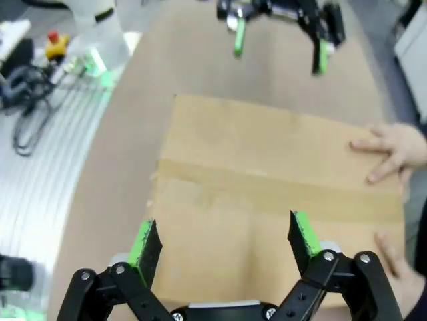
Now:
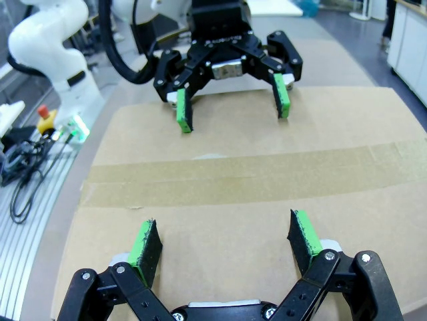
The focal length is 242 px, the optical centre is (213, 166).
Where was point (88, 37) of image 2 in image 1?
out of view
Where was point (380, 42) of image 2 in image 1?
[393, 25]
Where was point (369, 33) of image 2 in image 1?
[385, 11]
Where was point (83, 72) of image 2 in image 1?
[111, 10]
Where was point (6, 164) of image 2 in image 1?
[7, 90]
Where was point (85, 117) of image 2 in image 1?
[103, 52]
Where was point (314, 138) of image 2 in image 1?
[330, 173]
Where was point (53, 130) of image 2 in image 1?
[62, 56]
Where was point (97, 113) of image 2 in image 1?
[115, 49]
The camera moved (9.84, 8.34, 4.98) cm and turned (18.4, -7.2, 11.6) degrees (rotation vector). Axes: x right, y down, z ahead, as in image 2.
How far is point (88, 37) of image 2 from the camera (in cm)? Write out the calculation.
Same point in image 1: out of view, so can't triangulate
Estimated depth ≈ 306.3 cm
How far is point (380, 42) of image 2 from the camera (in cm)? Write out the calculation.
Same point in image 1: (393, 25)
Lens distortion: too large to triangulate
Estimated depth ≈ 251.5 cm
